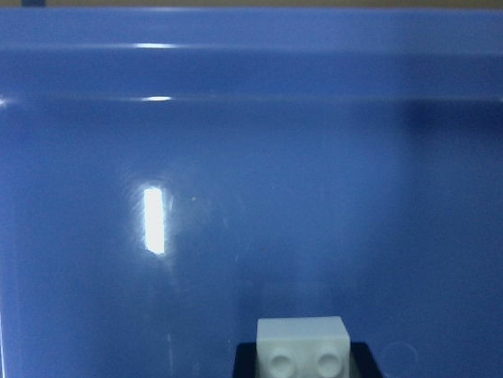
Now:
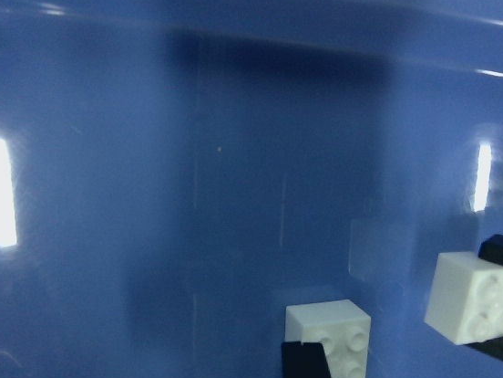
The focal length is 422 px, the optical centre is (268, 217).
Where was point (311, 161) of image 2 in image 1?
[291, 208]
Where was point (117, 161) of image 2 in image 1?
[106, 210]
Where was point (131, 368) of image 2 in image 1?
out of view
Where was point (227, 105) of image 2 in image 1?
[202, 157]
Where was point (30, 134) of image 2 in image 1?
[40, 189]
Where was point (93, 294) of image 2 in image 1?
[88, 326]
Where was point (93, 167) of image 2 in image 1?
[87, 215]
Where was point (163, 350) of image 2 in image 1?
out of view
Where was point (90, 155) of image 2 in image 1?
[85, 205]
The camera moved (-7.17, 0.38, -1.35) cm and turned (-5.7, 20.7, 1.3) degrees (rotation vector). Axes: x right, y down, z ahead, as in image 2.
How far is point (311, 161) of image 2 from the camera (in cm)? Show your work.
In image 1: (291, 208)
Lens distortion: small
Corrected for the turn = (291, 208) rotated by (5.7, -20.7, -1.3) degrees = (133, 165)
Parallax in x = 133 - 311 = -178 px
Pixels from centre = 133 - 268 = -135 px
Depth = (focal length · move right - pixels from centre · move ahead) / parallax = (422 · (-7.17) - (-135) · (-1.35)) / (-178) = (-3025.74 - 182.25) / (-178) = -3207.99 / (-178) = 18.0 cm
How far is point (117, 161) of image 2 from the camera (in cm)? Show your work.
In image 1: (106, 210)
Lens distortion: small
Corrected for the turn = (106, 210) rotated by (5.7, -20.7, -1.3) degrees = (-111, 167)
Parallax in x = -111 - 117 = -228 px
Pixels from centre = -111 - 268 = -379 px
Depth = (focal length · move right - pixels from centre · move ahead) / parallax = (422 · (-7.17) - (-379) · (-1.35)) / (-228) = (-3025.74 - 511.65) / (-228) = -3537.39 / (-228) = 15.5 cm
